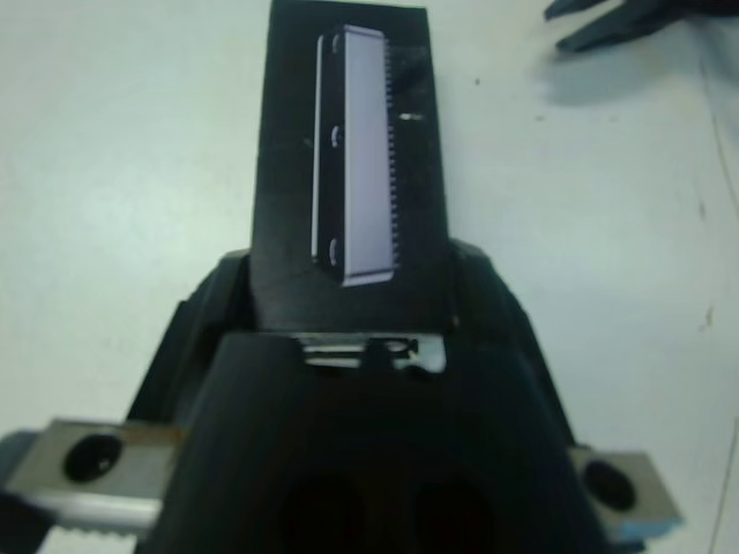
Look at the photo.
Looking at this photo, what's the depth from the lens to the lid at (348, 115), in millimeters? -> 102 mm
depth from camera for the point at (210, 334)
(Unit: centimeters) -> 7.5 cm
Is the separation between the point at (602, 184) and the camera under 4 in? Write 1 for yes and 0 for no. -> 0
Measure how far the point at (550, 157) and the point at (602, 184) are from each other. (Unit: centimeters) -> 2.6 cm
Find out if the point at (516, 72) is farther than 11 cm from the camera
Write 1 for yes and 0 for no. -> 1
